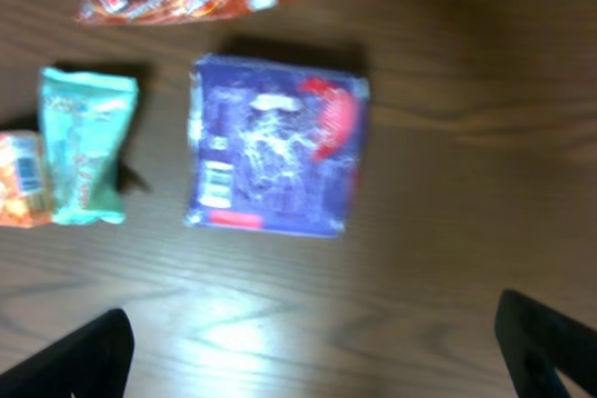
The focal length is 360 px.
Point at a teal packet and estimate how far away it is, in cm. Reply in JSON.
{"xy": [89, 99], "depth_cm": 27.2}
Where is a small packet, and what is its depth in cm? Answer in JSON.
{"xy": [8, 173], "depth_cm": 27.3}
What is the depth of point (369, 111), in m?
0.318
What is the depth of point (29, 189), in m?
0.277
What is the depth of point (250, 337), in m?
0.354
